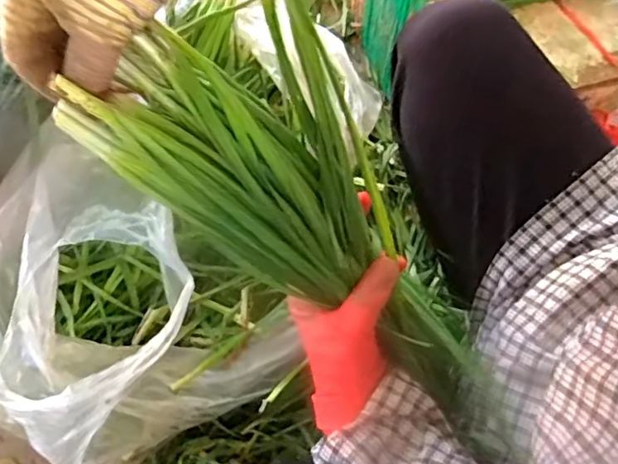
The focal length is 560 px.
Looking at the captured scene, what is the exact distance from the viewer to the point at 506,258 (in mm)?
499

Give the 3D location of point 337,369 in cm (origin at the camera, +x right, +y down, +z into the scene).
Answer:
(2.0, 9.6, 39.7)

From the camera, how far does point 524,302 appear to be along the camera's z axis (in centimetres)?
45.9

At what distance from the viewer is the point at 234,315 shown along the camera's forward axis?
0.609m

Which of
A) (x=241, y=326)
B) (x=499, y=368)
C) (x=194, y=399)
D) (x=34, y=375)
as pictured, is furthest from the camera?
(x=241, y=326)

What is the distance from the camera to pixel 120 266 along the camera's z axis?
0.611 m

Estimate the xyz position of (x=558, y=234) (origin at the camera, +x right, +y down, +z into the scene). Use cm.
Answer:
(21.3, 0.2, 48.0)

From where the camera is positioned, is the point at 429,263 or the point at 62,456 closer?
the point at 62,456

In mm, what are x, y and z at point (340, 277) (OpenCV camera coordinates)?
(22, 31, 388)

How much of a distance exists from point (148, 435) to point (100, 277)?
0.619 ft

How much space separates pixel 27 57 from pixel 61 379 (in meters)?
0.317

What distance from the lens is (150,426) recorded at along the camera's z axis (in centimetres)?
53.8

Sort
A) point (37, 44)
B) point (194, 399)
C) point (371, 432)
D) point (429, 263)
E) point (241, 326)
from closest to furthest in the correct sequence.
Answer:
point (37, 44) < point (371, 432) < point (194, 399) < point (241, 326) < point (429, 263)

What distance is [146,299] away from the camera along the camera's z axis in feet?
2.048

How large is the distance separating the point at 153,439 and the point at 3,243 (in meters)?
0.232

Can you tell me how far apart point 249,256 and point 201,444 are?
0.425m

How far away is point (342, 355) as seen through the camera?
1.292ft

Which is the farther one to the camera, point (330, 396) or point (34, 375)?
point (34, 375)

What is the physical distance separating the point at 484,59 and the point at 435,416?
0.310m

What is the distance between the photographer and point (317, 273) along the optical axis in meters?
0.377

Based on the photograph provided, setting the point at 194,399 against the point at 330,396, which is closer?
the point at 330,396

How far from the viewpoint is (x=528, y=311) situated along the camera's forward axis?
0.449m

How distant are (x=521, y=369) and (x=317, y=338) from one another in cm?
15.6
